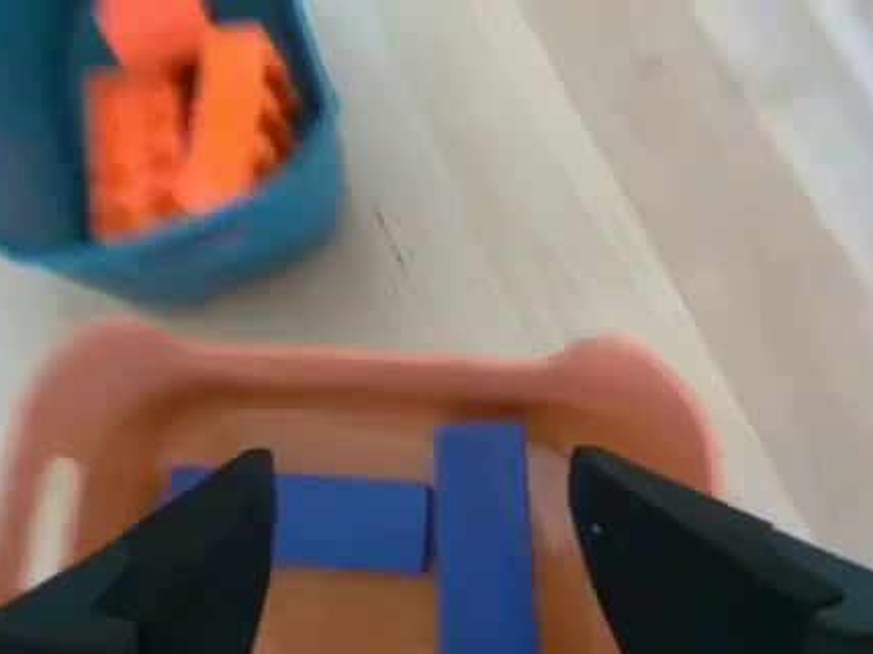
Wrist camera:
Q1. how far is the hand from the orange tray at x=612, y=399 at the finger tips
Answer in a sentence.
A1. From the end effector fingertips to the orange tray at x=612, y=399 it is 6.8 cm.

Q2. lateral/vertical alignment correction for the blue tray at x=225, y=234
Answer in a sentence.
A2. Getting the TCP in line with the blue tray at x=225, y=234 takes 4.6 cm to the left and 2.7 cm up.

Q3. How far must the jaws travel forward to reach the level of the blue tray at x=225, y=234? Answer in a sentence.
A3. The approach depth from the fingertips to the blue tray at x=225, y=234 is about 6.9 cm.

